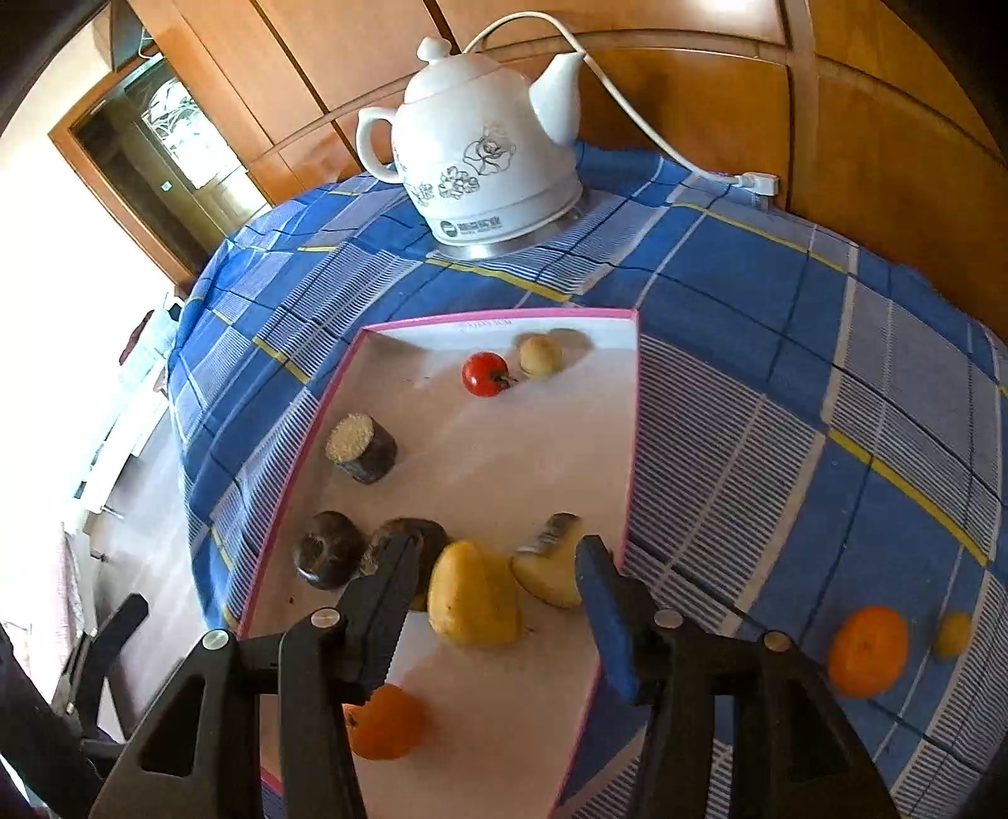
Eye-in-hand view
- please estimate depth for the white kettle
Report lengths in inches.
- 8.3 inches
- Which is further into the scene, the pink-rimmed tray or the small yellow fruit located at (x=474, y=593)?
- the pink-rimmed tray
- I'd like to know the width of the small yellow fruit located at (x=474, y=593). Report lengths in inches.
- 1.4 inches
- Give me the depth of the orange located at (x=386, y=726). Report lengths in inches.
- 4.8 inches
